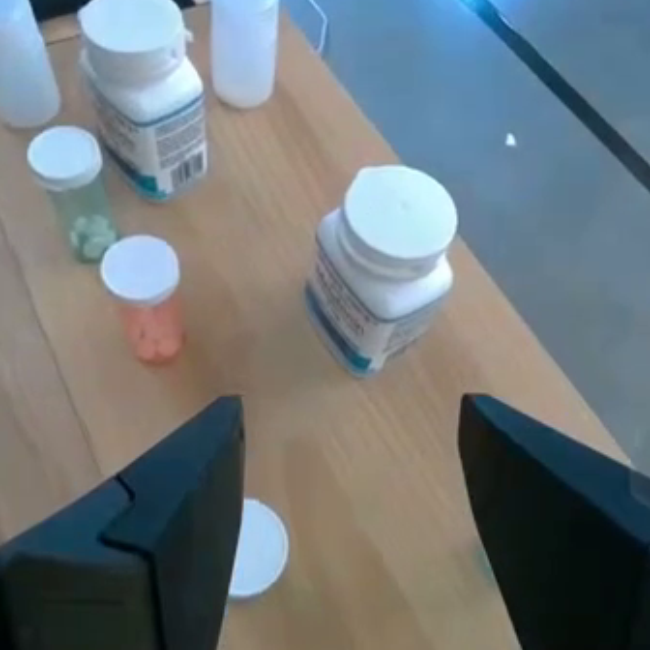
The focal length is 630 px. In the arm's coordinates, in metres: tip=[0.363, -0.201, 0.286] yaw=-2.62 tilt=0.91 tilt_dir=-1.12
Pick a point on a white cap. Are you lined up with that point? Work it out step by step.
White cap: at (142, 260)
Where the gripper would land if lowered vertically: (295, 563)
Gap right in the picture ≈ -0.059 m
Gap up in the picture ≈ 0.087 m
Picture right, in the arm's axes = (cos(yaw), sin(yaw)) = (cos(-2.62), sin(-2.62)) = (-0.867, -0.498)
Picture up, in the arm's axes = (-sin(yaw), cos(yaw)) = (0.498, -0.867)
Move = gap right × picture right + gap up × picture up = -0.059 × (-0.867, -0.498) + 0.087 × (0.498, -0.867) = (0.094, -0.046) m
Goal = tip + move = (0.363, -0.201) + (0.094, -0.046) = (0.457, -0.247) m
Distance to move = √(0.094² + (-0.046)²) = 0.105 m
Lined up (within 0.02 m)? 0.105 ≥ 0.02, so no
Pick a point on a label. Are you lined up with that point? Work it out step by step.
Label: at (159, 147)
Where the gripper would land if lowered vertically: (295, 563)
Gap right in the picture ≈ -0.064 m
Gap up in the picture ≈ 0.161 m
Picture right, in the arm's axes = (cos(yaw), sin(yaw)) = (cos(-2.62), sin(-2.62)) = (-0.867, -0.498)
Picture up, in the arm's axes = (-sin(yaw), cos(yaw)) = (0.498, -0.867)
Move = gap right × picture right + gap up × picture up = -0.064 × (-0.867, -0.498) + 0.161 × (0.498, -0.867) = (0.136, -0.108) m
Goal = tip + move = (0.363, -0.201) + (0.136, -0.108) = (0.499, -0.309) m
Distance to move = √(0.136² + (-0.108)²) = 0.174 m
Lined up (within 0.02 m)? 0.174 ≥ 0.02, so no
